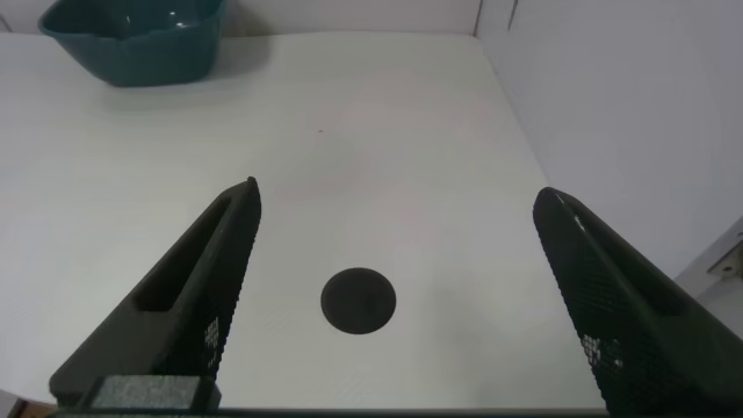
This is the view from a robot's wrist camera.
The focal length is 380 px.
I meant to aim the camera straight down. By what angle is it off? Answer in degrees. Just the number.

43

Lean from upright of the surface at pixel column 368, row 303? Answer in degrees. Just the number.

90

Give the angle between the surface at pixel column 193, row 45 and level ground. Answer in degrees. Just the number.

69

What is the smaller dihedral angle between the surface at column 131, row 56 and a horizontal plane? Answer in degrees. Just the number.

68

